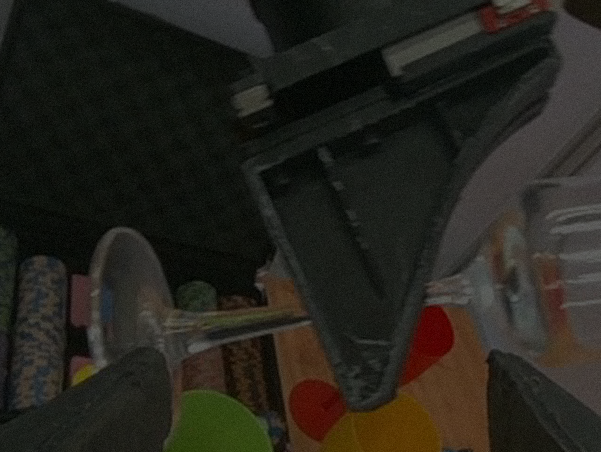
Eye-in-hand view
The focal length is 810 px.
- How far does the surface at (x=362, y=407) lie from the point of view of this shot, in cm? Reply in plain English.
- Measured from the camera, the surface at (x=362, y=407) is 24.2 cm away.
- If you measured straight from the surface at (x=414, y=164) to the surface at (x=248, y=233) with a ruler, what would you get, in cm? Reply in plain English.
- The straight-line distance between the surface at (x=414, y=164) and the surface at (x=248, y=233) is 59.9 cm.
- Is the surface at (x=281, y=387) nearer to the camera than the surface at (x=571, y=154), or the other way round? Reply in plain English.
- In the depth comparison of the surface at (x=571, y=154) and the surface at (x=281, y=387), the closer one is the surface at (x=281, y=387).
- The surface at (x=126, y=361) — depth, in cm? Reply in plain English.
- The distance from the camera to the surface at (x=126, y=361) is 13.9 cm.
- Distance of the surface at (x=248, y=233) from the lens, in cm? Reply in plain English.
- By my estimate, the surface at (x=248, y=233) is 83.4 cm from the camera.
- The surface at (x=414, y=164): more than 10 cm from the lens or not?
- yes
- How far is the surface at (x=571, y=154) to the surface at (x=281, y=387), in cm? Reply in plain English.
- The distance separating the surface at (x=571, y=154) and the surface at (x=281, y=387) is roughly 47.6 cm.
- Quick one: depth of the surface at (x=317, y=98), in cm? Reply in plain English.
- The image puts the surface at (x=317, y=98) at a depth of 23.7 cm.
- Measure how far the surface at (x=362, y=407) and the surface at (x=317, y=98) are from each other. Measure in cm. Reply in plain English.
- Measured in 3D, the distance from the surface at (x=362, y=407) to the surface at (x=317, y=98) is 9.3 cm.
